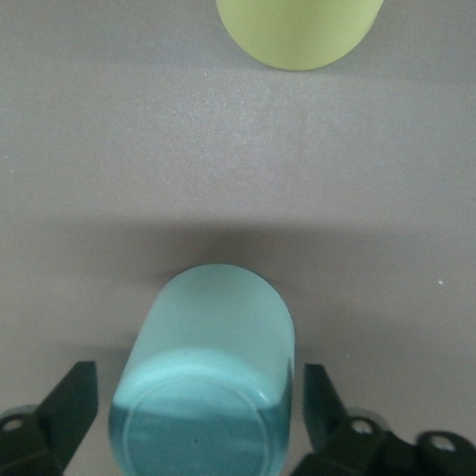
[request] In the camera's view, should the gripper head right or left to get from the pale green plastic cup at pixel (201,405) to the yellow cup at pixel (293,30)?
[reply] right
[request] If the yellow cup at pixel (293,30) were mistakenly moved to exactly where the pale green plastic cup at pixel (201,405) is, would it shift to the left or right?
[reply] left
